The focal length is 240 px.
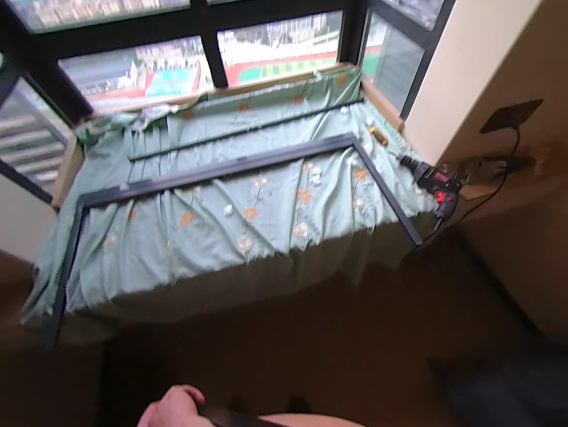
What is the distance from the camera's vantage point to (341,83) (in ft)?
4.18

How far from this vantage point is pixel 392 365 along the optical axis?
4.395ft

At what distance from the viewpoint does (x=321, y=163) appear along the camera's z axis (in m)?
1.03

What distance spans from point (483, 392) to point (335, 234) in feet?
3.57

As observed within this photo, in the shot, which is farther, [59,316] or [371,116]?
[371,116]

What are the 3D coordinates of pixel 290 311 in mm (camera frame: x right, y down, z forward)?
(32, 458, 1141)

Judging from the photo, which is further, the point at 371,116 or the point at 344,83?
the point at 344,83

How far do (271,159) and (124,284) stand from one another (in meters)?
0.70

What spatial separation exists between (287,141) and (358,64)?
635 millimetres

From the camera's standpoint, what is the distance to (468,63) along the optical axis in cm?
71.4

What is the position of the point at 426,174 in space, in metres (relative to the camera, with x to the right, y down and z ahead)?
(0.521, -0.141, 0.889)

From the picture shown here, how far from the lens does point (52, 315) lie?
2.378ft

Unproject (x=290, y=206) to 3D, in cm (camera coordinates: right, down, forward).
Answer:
(2.4, -2.6, 92.7)

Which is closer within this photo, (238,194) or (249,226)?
(249,226)

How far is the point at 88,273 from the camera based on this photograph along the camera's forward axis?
0.77 m

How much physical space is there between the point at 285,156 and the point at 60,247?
87.8 centimetres

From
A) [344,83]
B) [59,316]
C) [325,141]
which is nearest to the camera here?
[59,316]

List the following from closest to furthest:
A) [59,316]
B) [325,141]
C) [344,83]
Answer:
[59,316], [325,141], [344,83]

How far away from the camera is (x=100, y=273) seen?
784mm

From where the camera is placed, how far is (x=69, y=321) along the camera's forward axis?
765mm

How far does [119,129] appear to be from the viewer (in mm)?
1156

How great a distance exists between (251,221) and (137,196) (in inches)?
18.55

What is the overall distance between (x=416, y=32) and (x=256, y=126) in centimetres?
72.6
